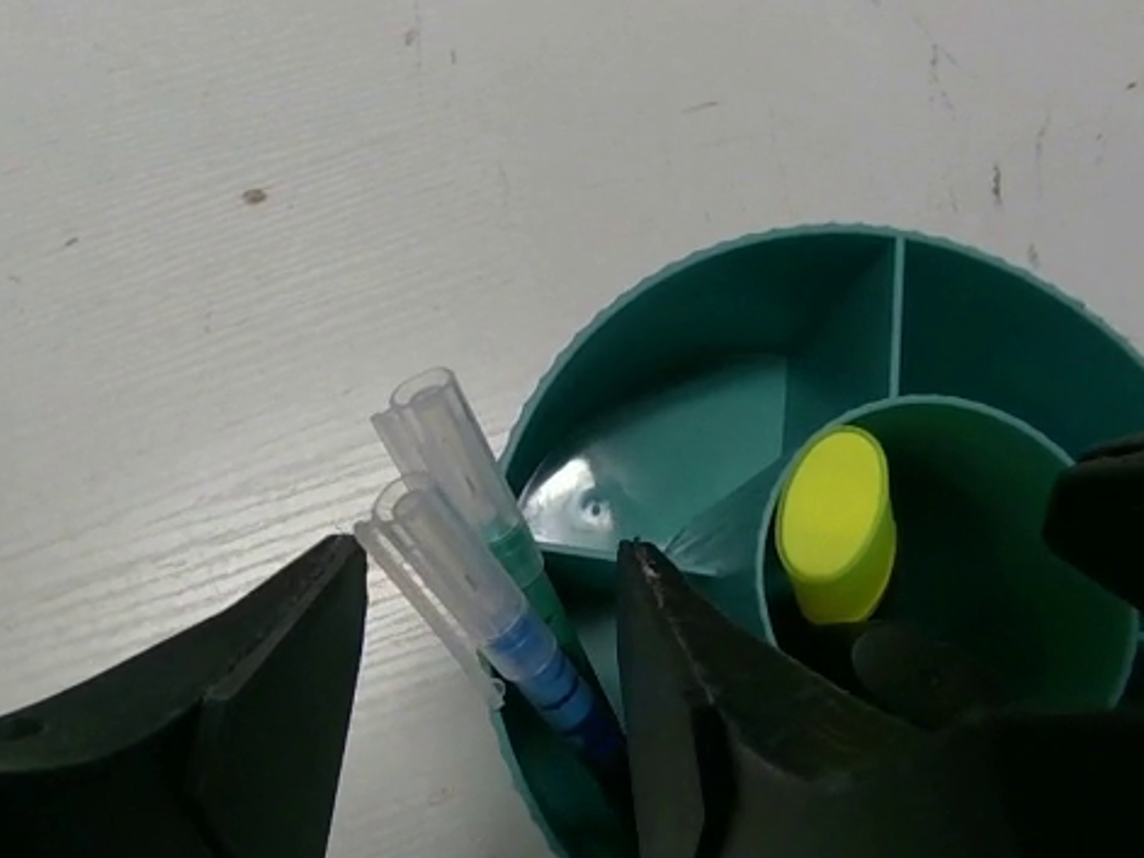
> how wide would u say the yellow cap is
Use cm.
1.8 cm.
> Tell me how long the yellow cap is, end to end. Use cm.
3.0 cm.
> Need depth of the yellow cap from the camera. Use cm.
14.5 cm.
